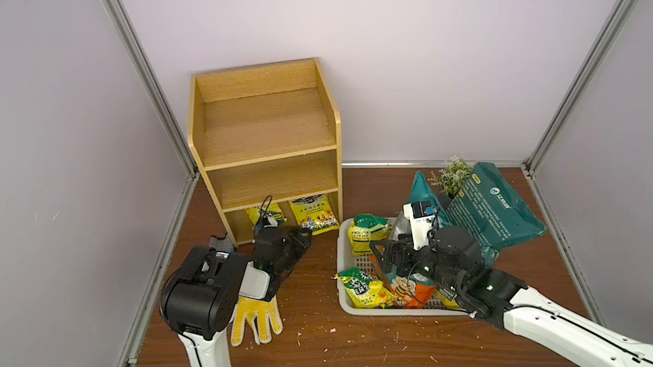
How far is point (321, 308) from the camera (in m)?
0.920
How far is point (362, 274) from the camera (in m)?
0.827
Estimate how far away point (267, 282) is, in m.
0.754
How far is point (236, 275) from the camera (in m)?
0.559
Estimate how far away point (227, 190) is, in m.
0.953
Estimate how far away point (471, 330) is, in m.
0.880
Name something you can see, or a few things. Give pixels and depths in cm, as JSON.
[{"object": "artificial green plant", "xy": [451, 178], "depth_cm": 96.8}]
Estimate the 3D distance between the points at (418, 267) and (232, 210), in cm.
49.3
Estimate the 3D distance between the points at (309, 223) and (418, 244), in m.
0.422
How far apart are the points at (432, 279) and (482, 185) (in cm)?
29.7
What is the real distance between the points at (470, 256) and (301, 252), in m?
0.463
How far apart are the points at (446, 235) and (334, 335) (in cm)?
43.0
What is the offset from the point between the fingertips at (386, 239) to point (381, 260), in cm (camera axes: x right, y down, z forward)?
-1.7, 3.4, -6.8
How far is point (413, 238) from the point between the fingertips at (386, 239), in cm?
10.1
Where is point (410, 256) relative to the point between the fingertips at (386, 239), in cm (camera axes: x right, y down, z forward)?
3.4, 2.2, -9.4
